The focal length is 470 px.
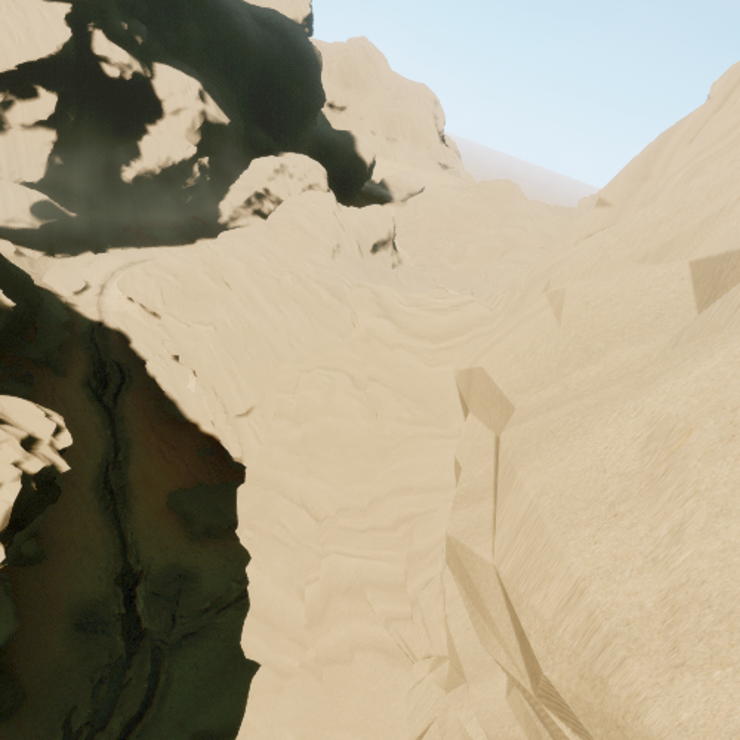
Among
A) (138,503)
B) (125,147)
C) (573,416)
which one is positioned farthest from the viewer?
(125,147)

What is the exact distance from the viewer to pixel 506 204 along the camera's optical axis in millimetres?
71695

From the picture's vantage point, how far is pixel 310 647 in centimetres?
1105

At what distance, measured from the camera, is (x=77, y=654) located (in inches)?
1088

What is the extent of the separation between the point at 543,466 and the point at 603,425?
0.39 meters

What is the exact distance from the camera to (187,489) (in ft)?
119

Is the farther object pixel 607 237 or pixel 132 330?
pixel 132 330

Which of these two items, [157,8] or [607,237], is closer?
[607,237]

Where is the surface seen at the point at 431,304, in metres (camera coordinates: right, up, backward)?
(2.42, 2.60, -18.13)

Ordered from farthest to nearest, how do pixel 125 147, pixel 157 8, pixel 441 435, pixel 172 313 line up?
pixel 157 8 → pixel 125 147 → pixel 172 313 → pixel 441 435

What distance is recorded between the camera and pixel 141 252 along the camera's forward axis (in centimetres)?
5548

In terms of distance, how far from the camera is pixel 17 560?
28.8 meters

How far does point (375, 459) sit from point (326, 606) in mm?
5034

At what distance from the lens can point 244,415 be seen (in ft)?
118

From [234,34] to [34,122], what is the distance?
1317 inches

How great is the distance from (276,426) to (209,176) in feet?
169

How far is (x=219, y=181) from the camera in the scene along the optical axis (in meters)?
62.9

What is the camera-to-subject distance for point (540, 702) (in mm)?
2572

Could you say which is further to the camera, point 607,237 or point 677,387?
point 607,237

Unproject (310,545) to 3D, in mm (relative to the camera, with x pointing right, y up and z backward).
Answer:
(-1632, -4863, -13746)

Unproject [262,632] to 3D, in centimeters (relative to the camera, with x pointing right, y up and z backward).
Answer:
(-263, -652, -1248)

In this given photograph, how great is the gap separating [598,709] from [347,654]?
359 inches

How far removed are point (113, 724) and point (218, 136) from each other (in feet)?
194
